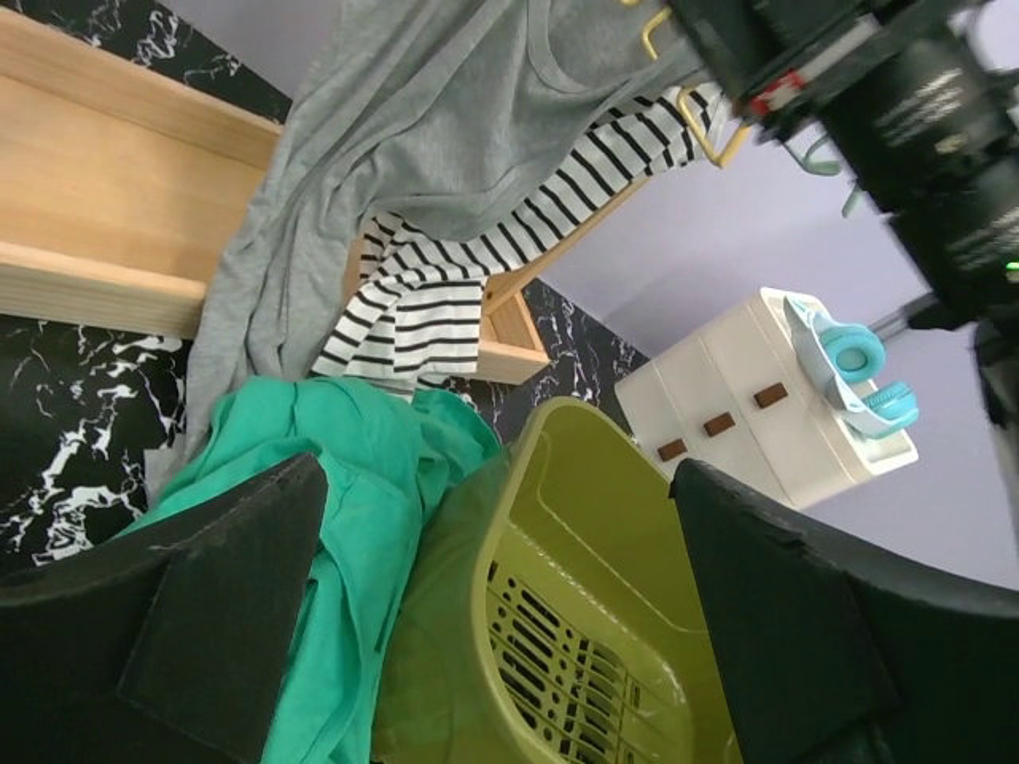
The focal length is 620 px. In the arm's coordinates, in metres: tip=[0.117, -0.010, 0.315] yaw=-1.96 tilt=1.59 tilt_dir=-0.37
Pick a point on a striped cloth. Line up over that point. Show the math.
Striped cloth: pixel (408, 327)
Going straight down, the gripper lands at: (106, 722)
Offset right in the picture ≈ 0.100 m
Offset up in the picture ≈ 0.330 m
Picture right, in the arm's axes = (cos(yaw), sin(yaw)) = (cos(-1.96), sin(-1.96)) = (-0.379, -0.925)
Picture up, in the arm's axes = (-sin(yaw), cos(yaw)) = (0.925, -0.379)
Move = offset right × picture right + offset up × picture up = 0.100 × (-0.379, -0.925) + 0.330 × (0.925, -0.379) = (0.267, -0.218) m
New position = tip + move = (0.117, -0.010) + (0.267, -0.218) = (0.384, -0.228) m
Distance to move = √(0.267² + (-0.218)²) = 0.345 m
Already lined up (within 0.02 m)? 0.345 ≥ 0.02, so no
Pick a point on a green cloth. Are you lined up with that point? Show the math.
Green cloth: pixel (390, 454)
Going straight down, the gripper lands at: (106, 722)
Offset right in the picture ≈ 0.097 m
Offset up in the picture ≈ 0.178 m
Picture right, in the arm's axes = (cos(yaw), sin(yaw)) = (cos(-1.96), sin(-1.96)) = (-0.379, -0.925)
Picture up, in the arm's axes = (-sin(yaw), cos(yaw)) = (0.925, -0.379)
Move = offset right × picture right + offset up × picture up = 0.097 × (-0.379, -0.925) + 0.178 × (0.925, -0.379) = (0.128, -0.157) m
New position = tip + move = (0.117, -0.010) + (0.128, -0.157) = (0.245, -0.167) m
Distance to move = √(0.128² + (-0.157)²) = 0.203 m
Lined up (within 0.02 m)? 0.203 ≥ 0.02, so no
